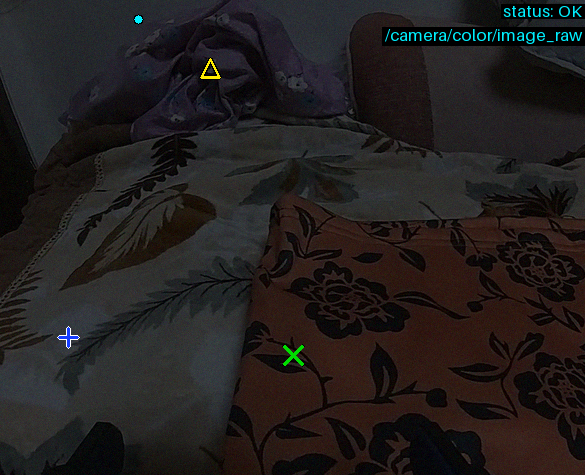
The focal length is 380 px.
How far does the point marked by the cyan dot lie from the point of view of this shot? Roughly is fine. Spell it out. Seventy centimetres.
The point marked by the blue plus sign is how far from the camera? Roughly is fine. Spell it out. Twenty-six centimetres.
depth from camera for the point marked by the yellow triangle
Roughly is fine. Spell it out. Forty-four centimetres.
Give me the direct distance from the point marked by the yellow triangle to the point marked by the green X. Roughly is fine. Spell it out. Thirty-nine centimetres.
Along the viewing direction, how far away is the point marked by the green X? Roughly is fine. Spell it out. Nineteen centimetres.
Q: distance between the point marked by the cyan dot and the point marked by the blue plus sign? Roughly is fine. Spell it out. Seventy-four centimetres.
